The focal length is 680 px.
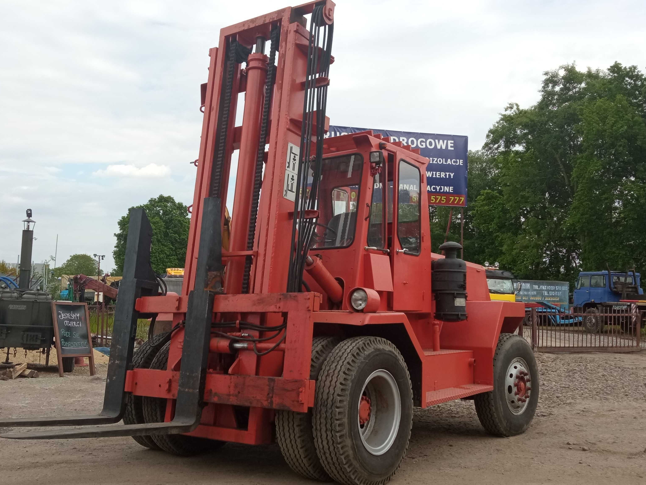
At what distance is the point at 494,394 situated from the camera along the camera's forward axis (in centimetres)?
699

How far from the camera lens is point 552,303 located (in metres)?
31.6

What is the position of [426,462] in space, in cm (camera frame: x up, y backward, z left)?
(-192, -591, -90)

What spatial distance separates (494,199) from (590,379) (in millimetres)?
38576

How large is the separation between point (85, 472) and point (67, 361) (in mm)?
8040

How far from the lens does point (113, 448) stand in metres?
6.13

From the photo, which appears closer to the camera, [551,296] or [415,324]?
[415,324]

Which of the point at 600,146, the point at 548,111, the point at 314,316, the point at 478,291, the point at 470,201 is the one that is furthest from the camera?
the point at 470,201

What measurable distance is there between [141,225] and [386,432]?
8.31 feet

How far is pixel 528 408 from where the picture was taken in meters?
7.57

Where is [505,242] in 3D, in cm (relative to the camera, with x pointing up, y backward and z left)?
(2, -4366, -1176)

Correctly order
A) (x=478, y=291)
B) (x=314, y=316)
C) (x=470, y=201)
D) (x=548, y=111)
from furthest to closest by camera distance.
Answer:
1. (x=470, y=201)
2. (x=548, y=111)
3. (x=478, y=291)
4. (x=314, y=316)

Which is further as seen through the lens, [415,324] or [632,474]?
[415,324]

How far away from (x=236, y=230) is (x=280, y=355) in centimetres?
111

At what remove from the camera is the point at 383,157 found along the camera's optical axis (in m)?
6.00

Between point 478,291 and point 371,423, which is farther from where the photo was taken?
point 478,291

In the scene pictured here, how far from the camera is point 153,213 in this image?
231 feet

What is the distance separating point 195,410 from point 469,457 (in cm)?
270

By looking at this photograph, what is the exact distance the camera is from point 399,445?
531 centimetres

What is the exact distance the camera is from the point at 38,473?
518 centimetres

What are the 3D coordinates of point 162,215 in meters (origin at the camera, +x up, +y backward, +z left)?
(2.81, -70.88, 16.83)

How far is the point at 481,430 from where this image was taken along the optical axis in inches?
298

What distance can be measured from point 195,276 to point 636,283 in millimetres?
27639
